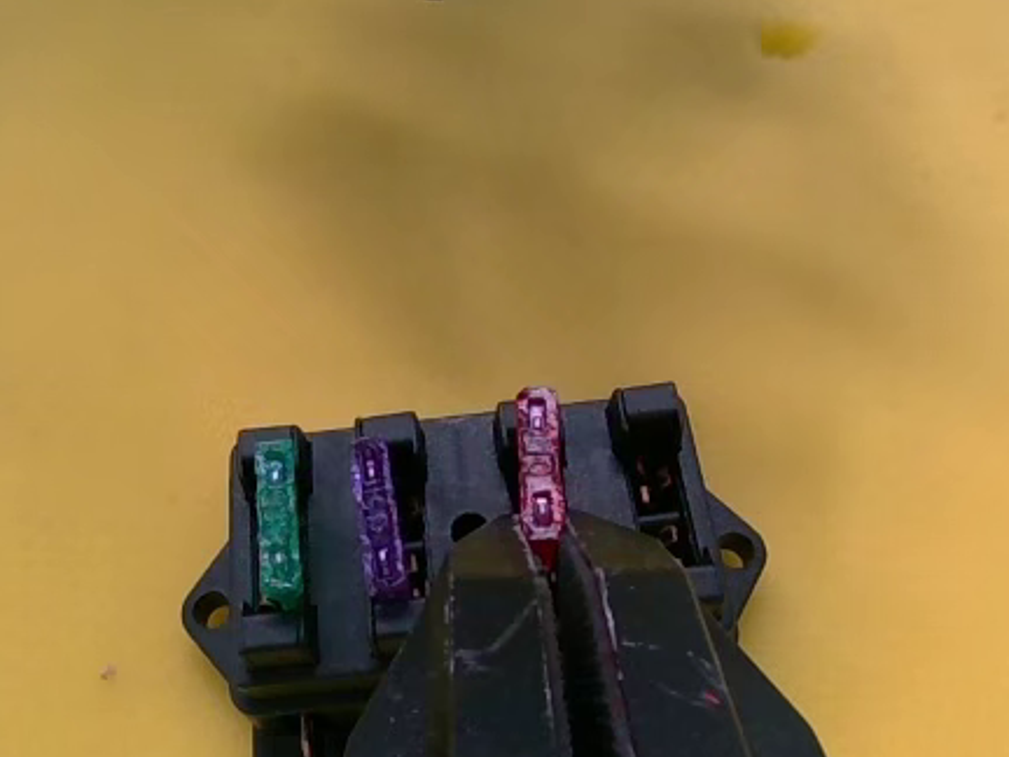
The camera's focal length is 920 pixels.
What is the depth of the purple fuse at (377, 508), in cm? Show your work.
True span ~ 2.3 cm
Edges: (367, 437), (391, 601)
Span in pixels = sqrt((391 - 367)**2 + (601 - 437)**2) = 166 px
Distance from the camera = focal length * true span / span in pixels = 920 * 2.3 / 166 = 12.7 cm
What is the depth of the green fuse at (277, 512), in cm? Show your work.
True span ~ 2.4 cm
Edges: (275, 440), (281, 611)
Span in pixels = sqrt((281 - 275)**2 + (611 - 440)**2) = 171 px
Distance from the camera = focal length * true span / span in pixels = 920 * 2.4 / 171 = 12.9 cm
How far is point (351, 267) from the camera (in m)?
0.17
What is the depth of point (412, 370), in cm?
16.0
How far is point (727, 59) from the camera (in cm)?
19.1
